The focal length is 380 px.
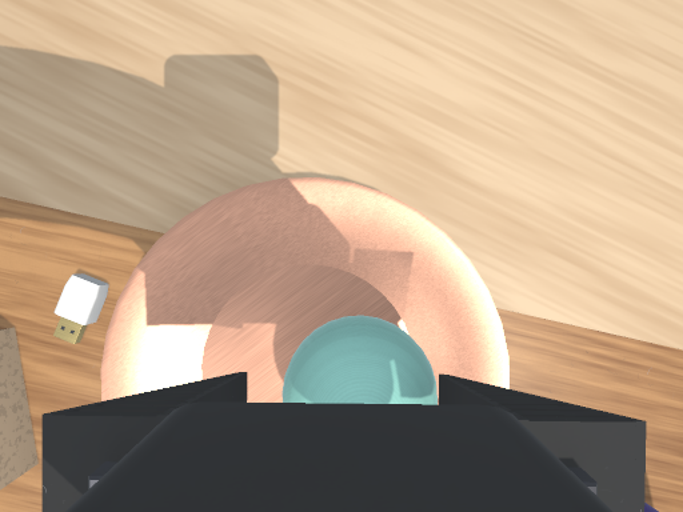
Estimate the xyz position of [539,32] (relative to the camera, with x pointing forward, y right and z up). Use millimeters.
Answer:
(205, 107, 121)

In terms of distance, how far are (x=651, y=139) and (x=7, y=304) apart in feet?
1.176

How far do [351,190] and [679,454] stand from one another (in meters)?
0.227

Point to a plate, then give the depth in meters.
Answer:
(294,283), 0.201 meters

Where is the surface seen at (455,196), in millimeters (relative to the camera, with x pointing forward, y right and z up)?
(205, 62, 32)

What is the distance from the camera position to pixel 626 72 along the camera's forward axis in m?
0.206

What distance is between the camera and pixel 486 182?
8.08 inches

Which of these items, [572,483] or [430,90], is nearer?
[572,483]

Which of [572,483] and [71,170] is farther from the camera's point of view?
[71,170]

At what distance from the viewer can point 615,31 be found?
0.205m

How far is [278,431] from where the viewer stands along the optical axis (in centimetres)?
6.1

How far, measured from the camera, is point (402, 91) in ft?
0.673

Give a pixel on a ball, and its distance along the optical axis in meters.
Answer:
(359, 366), 0.140 meters

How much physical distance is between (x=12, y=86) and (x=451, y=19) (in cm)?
23.9

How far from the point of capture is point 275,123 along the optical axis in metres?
0.205

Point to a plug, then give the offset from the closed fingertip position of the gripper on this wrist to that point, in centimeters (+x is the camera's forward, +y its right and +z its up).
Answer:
(79,306), offset (5.0, -13.4, 2.4)

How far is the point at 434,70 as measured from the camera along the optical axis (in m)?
0.205

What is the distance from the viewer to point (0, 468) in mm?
183
